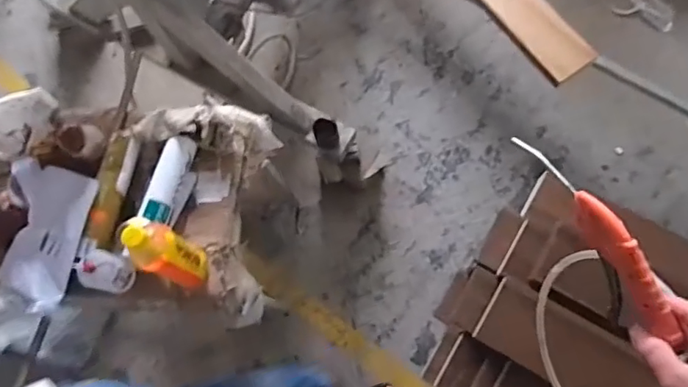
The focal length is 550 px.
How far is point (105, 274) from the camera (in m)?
0.805
